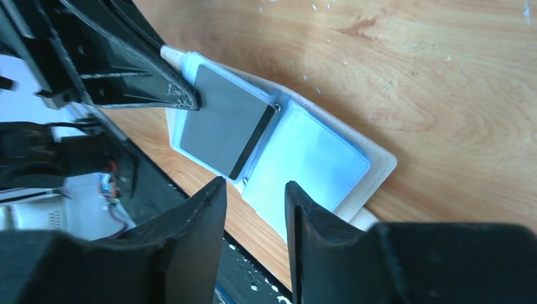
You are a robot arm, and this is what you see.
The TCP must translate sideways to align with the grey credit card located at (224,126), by 2.3 cm left.
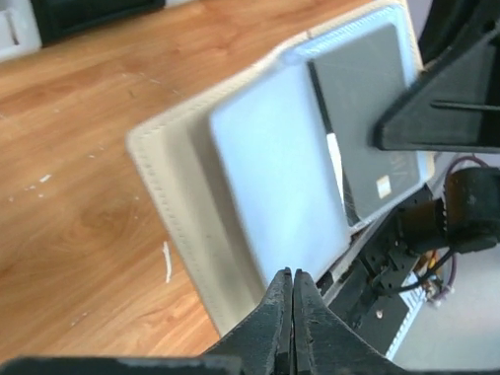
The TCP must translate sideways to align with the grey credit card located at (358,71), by 2.8 cm right.
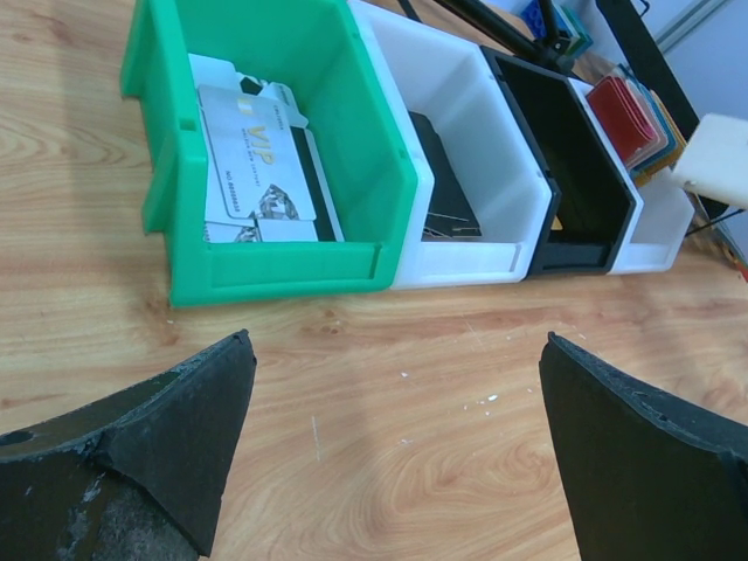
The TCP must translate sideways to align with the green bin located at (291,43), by 6.9 cm left.
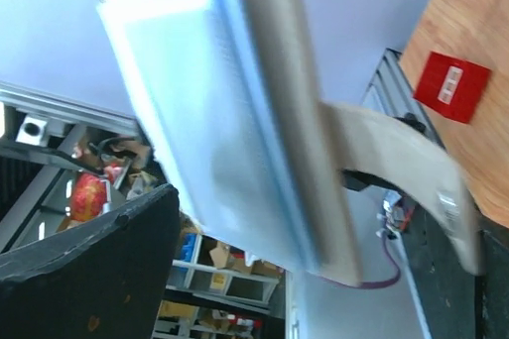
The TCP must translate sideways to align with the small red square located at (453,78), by 15.1 cm right.
